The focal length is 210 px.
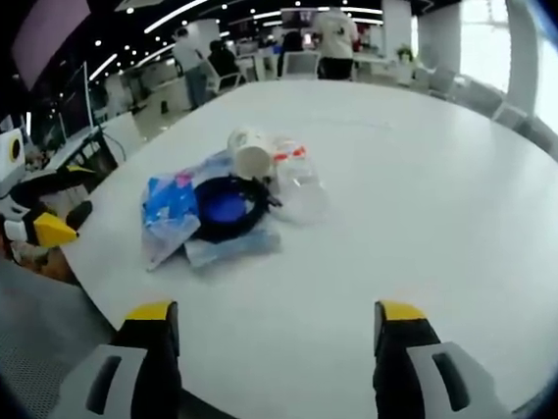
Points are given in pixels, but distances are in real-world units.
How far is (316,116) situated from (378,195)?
0.329 m

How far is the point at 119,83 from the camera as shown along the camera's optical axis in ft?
10.565

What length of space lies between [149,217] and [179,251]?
0.193 feet

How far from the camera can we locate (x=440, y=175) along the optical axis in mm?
288

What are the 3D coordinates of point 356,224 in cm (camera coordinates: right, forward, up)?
(9.3, 23.8, -1.7)

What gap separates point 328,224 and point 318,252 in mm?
42

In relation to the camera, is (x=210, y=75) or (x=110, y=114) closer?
(x=210, y=75)

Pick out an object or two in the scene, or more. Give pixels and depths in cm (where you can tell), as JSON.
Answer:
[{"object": "cup", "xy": [249, 151], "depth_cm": 27.3}, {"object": "dark ring", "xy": [226, 203]}, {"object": "bag", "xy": [167, 208], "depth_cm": 24.6}, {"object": "table", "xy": [446, 179], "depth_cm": 27.9}]

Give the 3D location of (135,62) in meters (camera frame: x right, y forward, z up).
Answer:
(-3.504, 3.245, 3.693)

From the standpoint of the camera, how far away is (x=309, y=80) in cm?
90.3

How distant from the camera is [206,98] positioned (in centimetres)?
297.3

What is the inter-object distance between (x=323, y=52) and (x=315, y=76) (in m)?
0.346

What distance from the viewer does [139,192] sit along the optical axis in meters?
0.354

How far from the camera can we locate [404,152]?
34.5cm

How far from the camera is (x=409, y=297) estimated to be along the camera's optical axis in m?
0.163

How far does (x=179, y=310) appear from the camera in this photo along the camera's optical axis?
18.2 centimetres

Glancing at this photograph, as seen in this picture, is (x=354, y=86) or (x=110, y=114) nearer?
(x=354, y=86)

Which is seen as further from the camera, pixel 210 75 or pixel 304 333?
pixel 210 75
